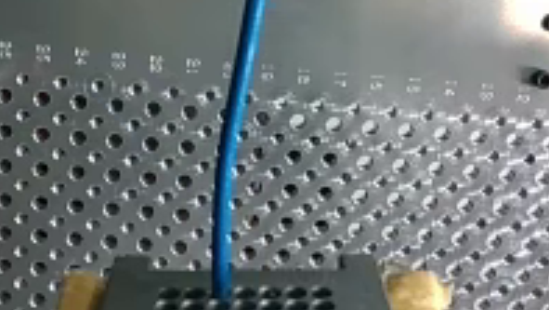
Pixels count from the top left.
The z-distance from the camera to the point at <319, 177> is 47.1cm.
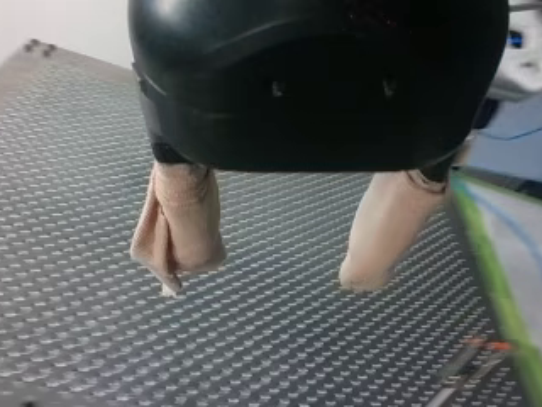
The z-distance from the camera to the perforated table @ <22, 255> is 53.1cm.
